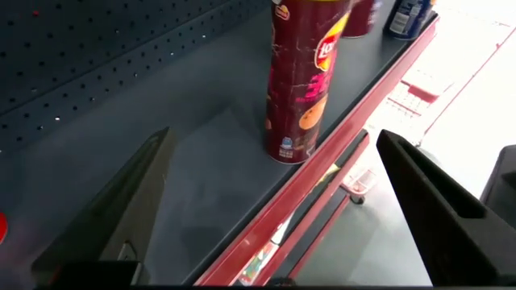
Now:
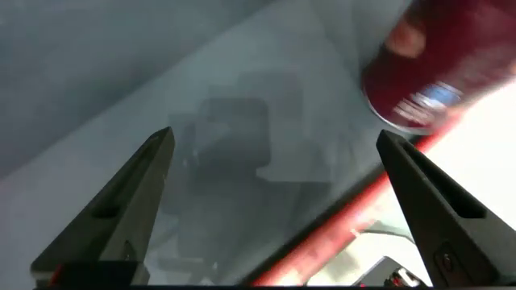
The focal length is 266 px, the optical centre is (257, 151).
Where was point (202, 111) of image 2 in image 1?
[184, 173]
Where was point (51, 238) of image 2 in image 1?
hidden
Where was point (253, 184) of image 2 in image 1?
[216, 203]
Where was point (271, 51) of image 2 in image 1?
[217, 138]
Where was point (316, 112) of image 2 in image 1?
[244, 163]
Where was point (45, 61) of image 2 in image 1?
[89, 161]
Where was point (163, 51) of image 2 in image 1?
hidden
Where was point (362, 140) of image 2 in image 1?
[268, 172]
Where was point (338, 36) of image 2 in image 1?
[250, 127]
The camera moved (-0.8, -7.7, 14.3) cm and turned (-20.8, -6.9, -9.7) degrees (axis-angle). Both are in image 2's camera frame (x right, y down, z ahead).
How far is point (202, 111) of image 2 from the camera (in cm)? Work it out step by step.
Same point in image 1: (184, 173)
Lens distortion: small
With the camera's turn undone = (184, 173) rotated by (20.8, 6.9, 9.7) degrees = (221, 65)
Shift in y = 65 - 111 = -46 px
Pixels from centre = 65 - 151 = -86 px
Depth = (focal length * move down - pixels from centre * move ahead) / shift = (266 * (-7.7) - (-86) * 14.3) / (-46) = (-2048.2 - (-1229.8)) / (-46) = -818.4 / (-46) = 17.8 cm
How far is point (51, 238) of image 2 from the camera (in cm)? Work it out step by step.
Same point in image 1: hidden, so can't triangulate
Estimated depth ≈ 15.4 cm
